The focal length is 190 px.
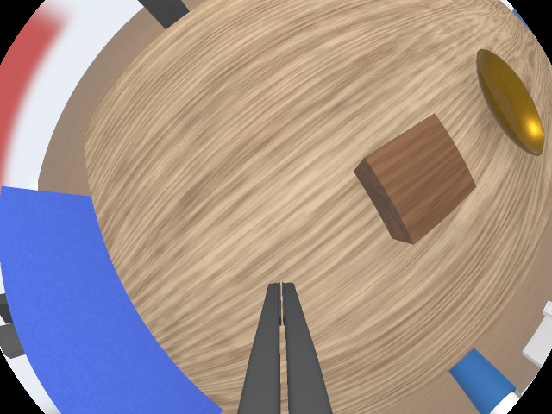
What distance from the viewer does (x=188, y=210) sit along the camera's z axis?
15.9 centimetres

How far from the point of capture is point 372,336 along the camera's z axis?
0.121 meters

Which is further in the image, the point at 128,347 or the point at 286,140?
the point at 128,347

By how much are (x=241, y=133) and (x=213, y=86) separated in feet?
0.228

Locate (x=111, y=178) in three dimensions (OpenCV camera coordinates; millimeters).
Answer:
(-218, -37, 190)

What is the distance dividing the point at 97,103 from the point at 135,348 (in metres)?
2.449

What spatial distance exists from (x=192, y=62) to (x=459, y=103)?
0.300m

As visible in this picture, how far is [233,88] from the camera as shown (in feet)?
0.515

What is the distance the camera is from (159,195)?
0.167 meters

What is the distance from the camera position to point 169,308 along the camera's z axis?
0.160 m

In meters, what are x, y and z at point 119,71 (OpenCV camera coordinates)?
(-1.707, -1.482, 1.229)

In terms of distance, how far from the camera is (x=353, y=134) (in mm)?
133

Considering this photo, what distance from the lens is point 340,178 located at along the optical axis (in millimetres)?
134

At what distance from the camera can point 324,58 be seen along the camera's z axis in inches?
5.53

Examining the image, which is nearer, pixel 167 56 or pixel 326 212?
pixel 326 212

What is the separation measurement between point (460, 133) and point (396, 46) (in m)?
0.112

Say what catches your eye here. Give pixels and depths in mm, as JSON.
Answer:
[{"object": "block", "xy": [416, 179], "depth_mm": 91}]

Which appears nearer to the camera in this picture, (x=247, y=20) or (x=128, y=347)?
(x=247, y=20)
